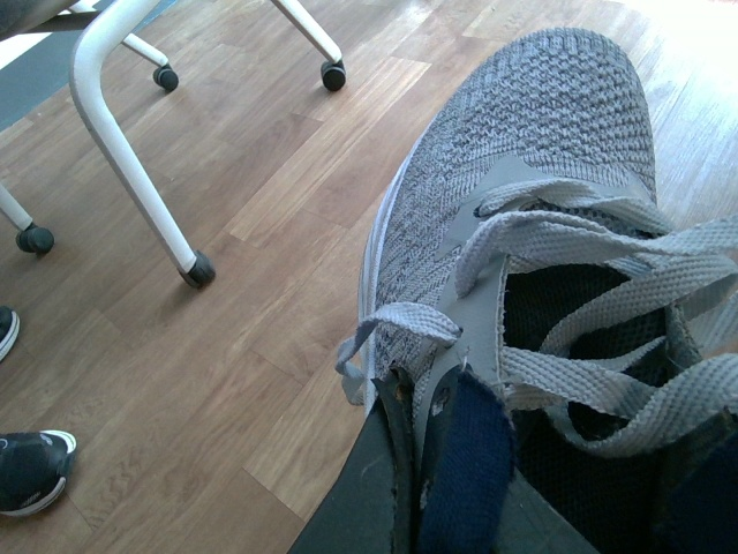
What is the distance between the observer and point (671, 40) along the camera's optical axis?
0.784 metres

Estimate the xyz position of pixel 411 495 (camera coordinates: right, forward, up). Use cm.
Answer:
(0.7, 7.4, -3.4)

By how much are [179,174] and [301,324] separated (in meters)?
0.502

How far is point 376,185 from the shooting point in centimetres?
79.2

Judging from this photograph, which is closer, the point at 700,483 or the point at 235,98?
the point at 700,483

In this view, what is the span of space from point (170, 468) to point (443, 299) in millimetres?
630

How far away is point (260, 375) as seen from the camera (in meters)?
0.649

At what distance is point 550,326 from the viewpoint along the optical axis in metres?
0.106

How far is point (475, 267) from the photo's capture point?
0.096 metres

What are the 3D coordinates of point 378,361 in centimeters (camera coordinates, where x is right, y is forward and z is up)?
(0.2, 10.9, -1.8)

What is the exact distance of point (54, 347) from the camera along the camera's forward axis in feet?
2.585

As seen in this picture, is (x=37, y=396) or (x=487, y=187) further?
(x=37, y=396)

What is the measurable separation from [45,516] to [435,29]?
44.72 inches

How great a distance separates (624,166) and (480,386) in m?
0.101

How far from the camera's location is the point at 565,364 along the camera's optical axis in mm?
85

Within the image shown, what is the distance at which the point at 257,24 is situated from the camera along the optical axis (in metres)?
1.252

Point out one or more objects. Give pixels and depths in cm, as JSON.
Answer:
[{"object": "castored chair legs", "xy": [200, 271], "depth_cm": 74.0}]

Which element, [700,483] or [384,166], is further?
[384,166]
